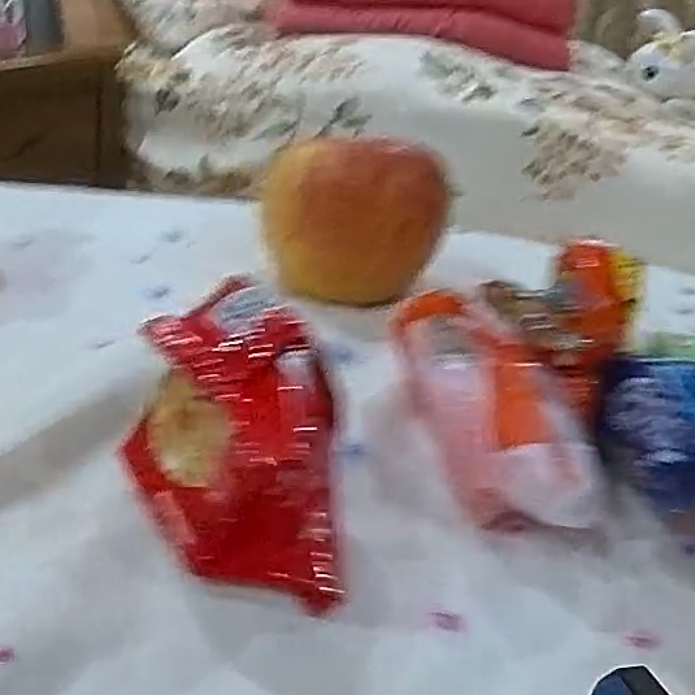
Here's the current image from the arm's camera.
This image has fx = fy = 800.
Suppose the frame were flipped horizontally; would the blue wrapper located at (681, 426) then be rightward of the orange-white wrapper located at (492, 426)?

no

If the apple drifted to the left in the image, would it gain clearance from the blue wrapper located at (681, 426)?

yes

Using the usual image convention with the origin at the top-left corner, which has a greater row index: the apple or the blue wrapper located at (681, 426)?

the blue wrapper

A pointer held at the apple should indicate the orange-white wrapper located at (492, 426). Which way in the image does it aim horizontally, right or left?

right

